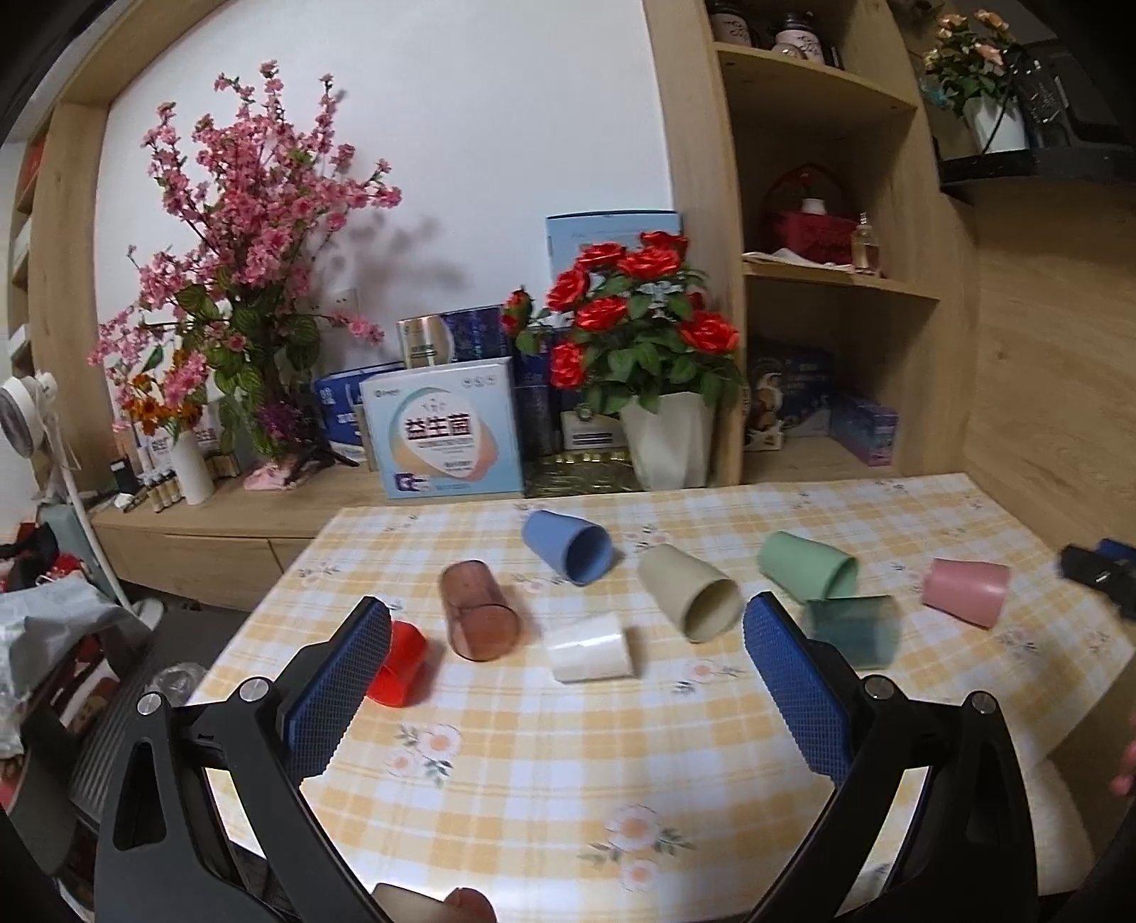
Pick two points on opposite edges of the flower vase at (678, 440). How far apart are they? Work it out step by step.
Real size ≈ 13.4 cm
Endpoints: (628, 445), (711, 437)
Size in the image = sqrt((711 - 628)^2 + (445 - 437)^2) = 83 px
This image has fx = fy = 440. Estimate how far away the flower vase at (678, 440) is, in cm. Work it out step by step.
Depth = focal length * real size / size in the image = 440 * 13.4 / 83 = 71.0 cm
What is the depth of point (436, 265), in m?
0.884
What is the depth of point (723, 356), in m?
0.576
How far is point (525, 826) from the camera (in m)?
0.230
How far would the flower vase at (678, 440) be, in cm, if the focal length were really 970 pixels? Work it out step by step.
Depth = focal length * real size / size in the image = 970 * 13.4 / 83 = 156.6 cm
